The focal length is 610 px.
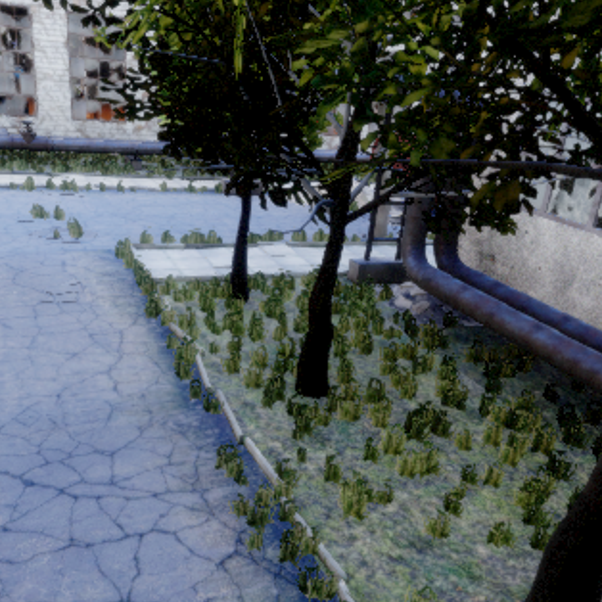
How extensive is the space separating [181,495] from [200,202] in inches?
745

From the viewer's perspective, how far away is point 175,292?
14196 mm

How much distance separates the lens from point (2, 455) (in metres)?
8.13

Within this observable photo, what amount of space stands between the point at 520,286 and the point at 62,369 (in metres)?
10.2

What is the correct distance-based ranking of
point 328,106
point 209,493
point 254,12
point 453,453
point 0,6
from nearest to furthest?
point 328,106, point 209,493, point 254,12, point 453,453, point 0,6

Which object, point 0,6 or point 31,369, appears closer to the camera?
point 31,369

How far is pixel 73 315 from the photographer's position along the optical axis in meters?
13.0

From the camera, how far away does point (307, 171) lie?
8748mm

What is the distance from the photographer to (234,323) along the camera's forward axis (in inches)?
496

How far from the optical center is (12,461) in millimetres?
8033

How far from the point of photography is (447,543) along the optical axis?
7.38m

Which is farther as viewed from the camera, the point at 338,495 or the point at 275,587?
the point at 338,495

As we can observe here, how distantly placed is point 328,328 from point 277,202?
8.81 feet

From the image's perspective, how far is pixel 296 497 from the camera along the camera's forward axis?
792 centimetres

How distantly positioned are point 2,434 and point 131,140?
25480 millimetres

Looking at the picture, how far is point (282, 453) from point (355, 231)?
15.2 metres

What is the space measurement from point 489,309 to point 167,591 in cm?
855

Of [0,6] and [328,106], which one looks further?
[0,6]

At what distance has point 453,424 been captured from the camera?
33.4 ft

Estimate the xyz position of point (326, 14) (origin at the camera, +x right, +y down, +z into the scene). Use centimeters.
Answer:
(28, -319, 722)

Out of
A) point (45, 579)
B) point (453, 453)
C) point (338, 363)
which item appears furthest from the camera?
point (338, 363)

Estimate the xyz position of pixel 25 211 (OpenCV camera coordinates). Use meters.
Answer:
(-9.36, -2.93, 20.97)

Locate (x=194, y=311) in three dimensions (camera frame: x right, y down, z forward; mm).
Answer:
(-2222, 275, 12716)
